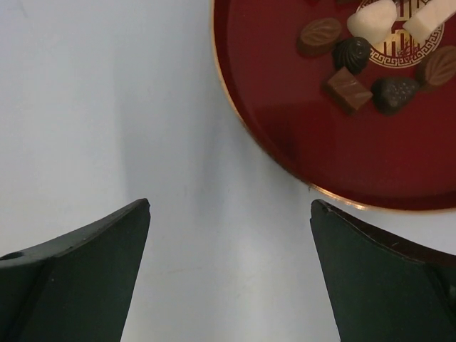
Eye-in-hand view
Sideways, where's the red plate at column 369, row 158 compared to the fingertips, in m?
0.114 m to the right

how far ahead along the gripper direction is the chocolate at column 344, row 88
Report lengths in m.
Approximately 0.104 m

What's the approach-axis offset to the red plate from the fingertips, in m?
Approximately 0.070 m

Looking at the gripper, is the chocolate at column 344, row 88 off to its left or its right?
Right

